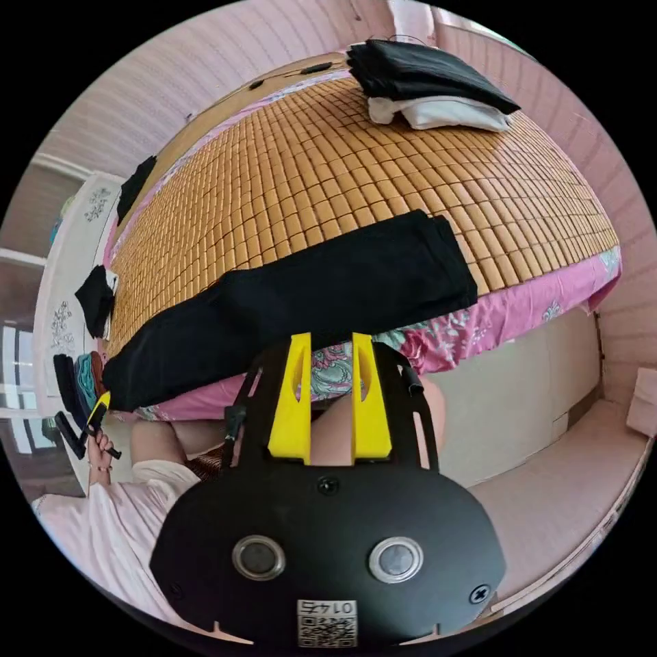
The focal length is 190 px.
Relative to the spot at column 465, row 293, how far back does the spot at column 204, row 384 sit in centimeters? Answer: 10.8 cm
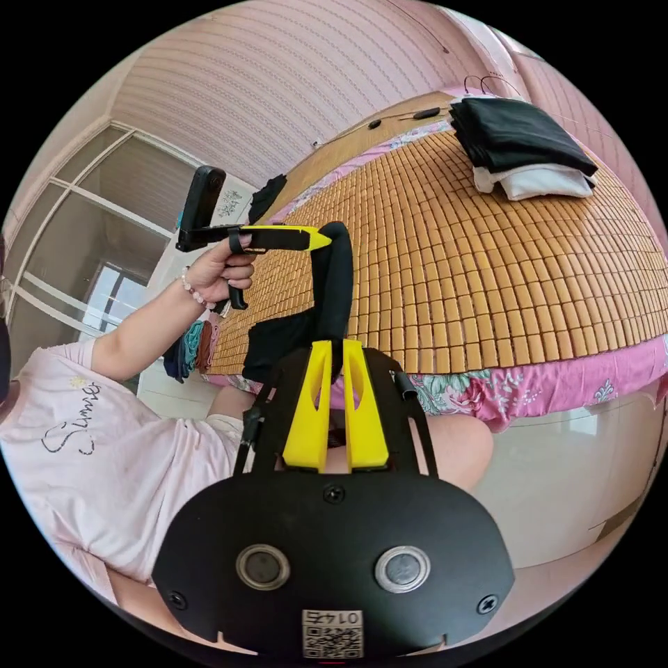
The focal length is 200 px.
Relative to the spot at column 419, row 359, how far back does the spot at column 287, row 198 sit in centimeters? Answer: 76.6 cm
